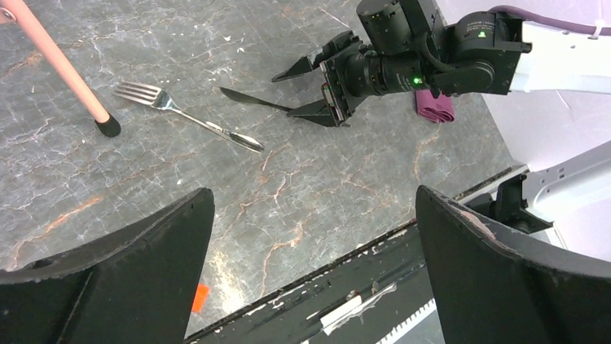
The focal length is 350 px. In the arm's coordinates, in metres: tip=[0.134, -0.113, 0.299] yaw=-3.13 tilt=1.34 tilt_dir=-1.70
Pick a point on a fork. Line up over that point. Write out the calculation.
Fork: at (147, 94)
Where the gripper would land: (180, 262)
Gap right in the picture ≈ -0.065 m
Gap up in the picture ≈ 0.187 m
Picture right, in the arm's axes = (cos(yaw), sin(yaw)) = (cos(-3.13), sin(-3.13)) = (-1.000, -0.012)
Picture up, in the arm's axes = (-sin(yaw), cos(yaw)) = (0.012, -1.000)
Move = gap right · picture right + gap up · picture up = -0.065 · (-1.000, -0.012) + 0.187 · (0.012, -1.000) = (0.067, -0.186) m
Target = tip + move = (0.134, -0.113) + (0.067, -0.186) = (0.201, -0.299) m
Length of the move = √(0.067² + (-0.186)²) = 0.198 m
Lined up before the move (within 0.02 m)? 0.198 ≥ 0.02, so no
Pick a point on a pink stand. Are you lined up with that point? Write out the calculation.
Pink stand: at (15, 13)
Where the gripper would land: (180, 262)
Gap right in the picture ≈ -0.163 m
Gap up in the picture ≈ 0.152 m
Picture right, in the arm's axes = (cos(yaw), sin(yaw)) = (cos(-3.13), sin(-3.13)) = (-1.000, -0.012)
Picture up, in the arm's axes = (-sin(yaw), cos(yaw)) = (0.012, -1.000)
Move = gap right · picture right + gap up · picture up = -0.163 · (-1.000, -0.012) + 0.152 · (0.012, -1.000) = (0.165, -0.150) m
Target = tip + move = (0.134, -0.113) + (0.165, -0.150) = (0.299, -0.263) m
Length of the move = √(0.165² + (-0.150)²) = 0.223 m
Lined up (within 0.02 m)? 0.223 ≥ 0.02, so no
